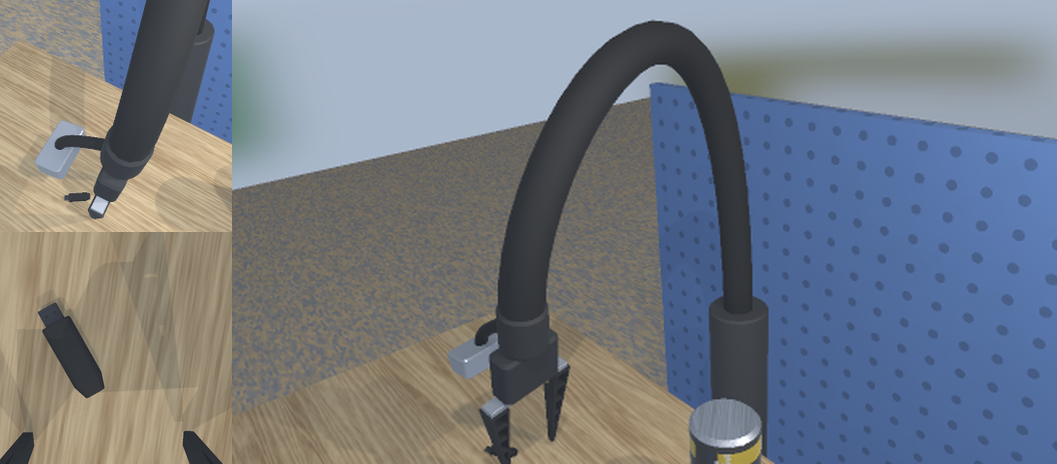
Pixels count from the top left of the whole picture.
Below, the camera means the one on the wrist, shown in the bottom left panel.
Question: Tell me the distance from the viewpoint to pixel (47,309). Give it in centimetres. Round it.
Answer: Maybe 11 centimetres.

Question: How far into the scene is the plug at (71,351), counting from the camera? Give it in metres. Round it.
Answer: About 0.11 metres from the camera.

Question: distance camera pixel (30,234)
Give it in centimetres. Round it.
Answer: 11 centimetres or so.

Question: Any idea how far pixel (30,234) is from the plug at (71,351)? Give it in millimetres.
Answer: Roughly 49 millimetres.

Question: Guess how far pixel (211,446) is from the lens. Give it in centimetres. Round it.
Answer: Maybe 12 centimetres.

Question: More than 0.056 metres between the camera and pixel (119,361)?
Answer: Yes

